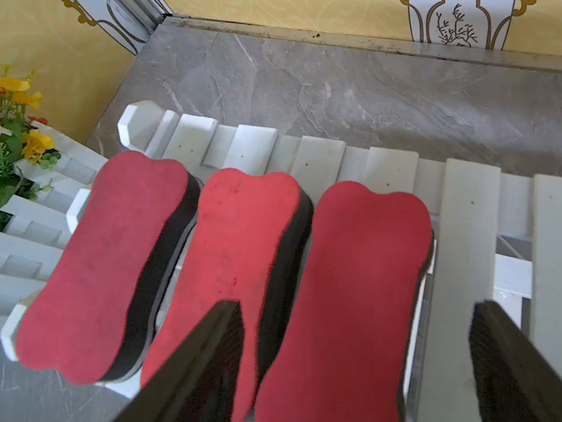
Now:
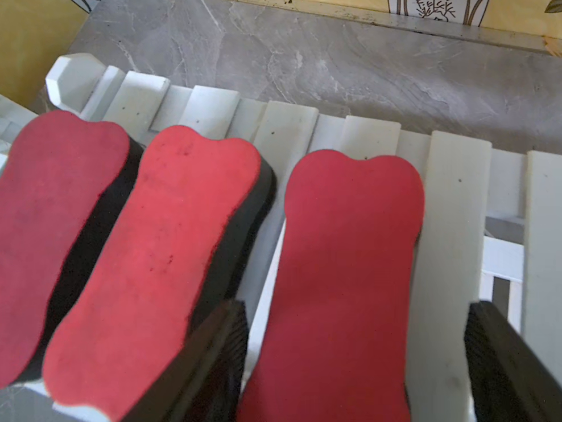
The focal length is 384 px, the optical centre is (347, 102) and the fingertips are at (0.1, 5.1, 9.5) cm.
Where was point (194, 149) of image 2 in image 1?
[243, 187]
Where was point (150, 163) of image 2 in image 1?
[208, 202]
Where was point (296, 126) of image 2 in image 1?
[327, 158]
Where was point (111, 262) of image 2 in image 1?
[186, 288]
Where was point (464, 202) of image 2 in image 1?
[476, 223]
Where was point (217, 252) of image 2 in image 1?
[272, 271]
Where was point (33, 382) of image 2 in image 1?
[114, 382]
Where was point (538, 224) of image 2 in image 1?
[543, 242]
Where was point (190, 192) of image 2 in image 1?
[243, 223]
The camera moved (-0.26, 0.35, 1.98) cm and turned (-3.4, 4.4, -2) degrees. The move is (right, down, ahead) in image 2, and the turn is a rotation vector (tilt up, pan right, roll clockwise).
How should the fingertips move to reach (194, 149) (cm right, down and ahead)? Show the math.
In image 1: (243, 187)
Lens distortion: small, but non-square pixels can throw off triangulation
Estimated depth ≈ 11.5 cm
Right of the camera = (x − centre x) × depth ÷ focal length = (194 − 347) × 11.5 ÷ 384 = -4.6 cm
Down from the camera = (y − centre y) × depth ÷ focal length = (149 − 102) × 11.5 ÷ 384 = 1.4 cm
Offset = (right, down, depth) − fingertips = (-4.6, 1.4, 11.5) − (0.1, 5.1, 9.5) = (-4.7, -3.7, 2.0) cm
Between the fingers? no
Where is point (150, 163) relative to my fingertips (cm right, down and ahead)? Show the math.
In image 1: (208, 202)
Lens distortion: small
Corrected for the turn = (208, 202) rotated by (3.4, -4.4, 2) degrees = (173, 175)
Disparity in x = 173 − 150 = 23 px
Pixels from centre = 173 − 347 = -174 px
Depth = (focal length × move right − pixels from centre × move ahead) ÷ disparity = (384 × (-0.26) − (-174) × 1.98) ÷ 23 = (-99.84 − (-344.52)) ÷ 23 = 244.68 ÷ 23 = 10.6 cm
Right of the camera = (x − centre x) × depth ÷ focal length = (150 − 347) × 10.6 ÷ 384 = -5.4 cm
Down from the camera = (y − centre y) × depth ÷ focal length = (163 − 102) × 10.6 ÷ 384 = 1.7 cm
Offset = (right, down, depth) − fingertips = (-5.4, 1.7, 10.6) − (0.1, 5.1, 9.5) = (-5.5, -3.4, 1.1) cm
Between the fingers? no
